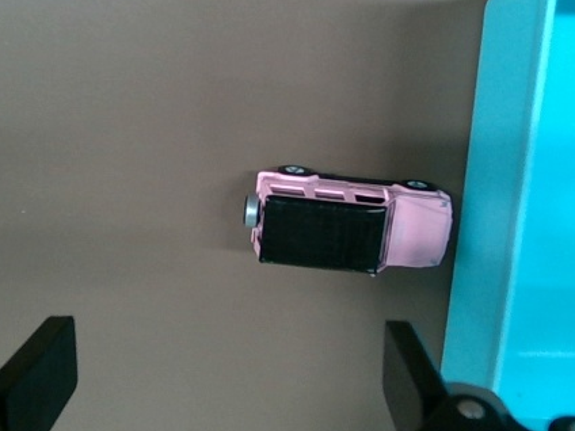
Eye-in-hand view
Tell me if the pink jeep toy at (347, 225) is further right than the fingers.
yes

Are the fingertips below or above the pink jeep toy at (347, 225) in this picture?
below

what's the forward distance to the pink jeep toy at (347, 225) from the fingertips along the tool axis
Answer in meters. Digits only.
0.111

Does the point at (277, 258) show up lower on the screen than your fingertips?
no

